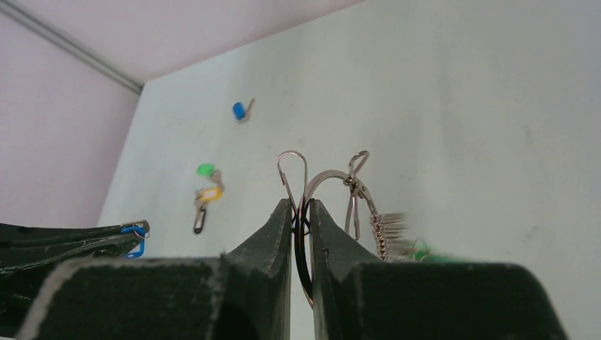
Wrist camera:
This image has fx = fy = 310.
Give a pixel on the yellow-capped key, and its distance along the optical axis in inches.
Answer: (210,195), 22.1 in
Give the pixel coordinates of any keys.
Answer: (392,234)
Point to the loose blue key, then give the depth in inches.
Answer: (238,110), 23.8 in
At which pixel can you see a green key, and how far away, in inches?
Answer: (206,171), 23.3 in
